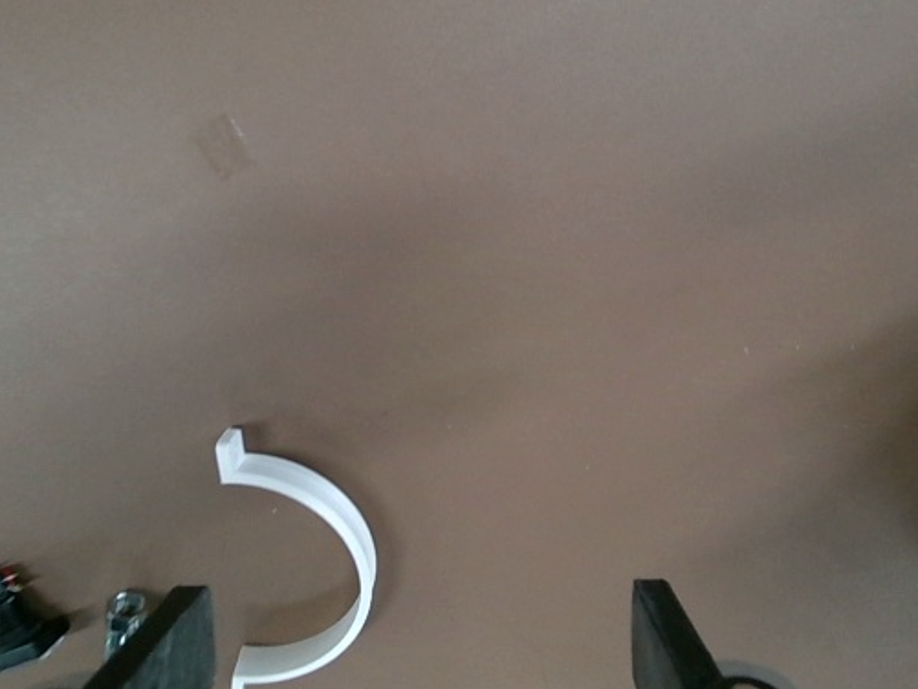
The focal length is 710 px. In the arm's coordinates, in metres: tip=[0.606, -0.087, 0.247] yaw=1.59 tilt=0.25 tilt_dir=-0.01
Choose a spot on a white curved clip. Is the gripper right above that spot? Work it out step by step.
White curved clip: pixel (363, 561)
Going straight down, the gripper lands at: (455, 292)
Error right in the picture ≈ -0.061 m
Error up in the picture ≈ -0.167 m
Picture right, in the arm's axes = (cos(yaw), sin(yaw)) = (cos(1.59), sin(1.59)) = (-0.019, 1.000)
Picture up, in the arm's axes = (-sin(yaw), cos(yaw)) = (-1.000, -0.019)
Move = error right · picture right + error up · picture up = -0.061 · (-0.019, 1.000) + (-0.167) · (-1.000, -0.019) = (0.168, -0.058) m
New position = tip + move = (0.606, -0.087) + (0.168, -0.058) = (0.774, -0.145) m
Length of the move = √(0.168² + (-0.058)²) = 0.178 m
Lined up (within 0.02 m)? 0.178 ≥ 0.02, so no
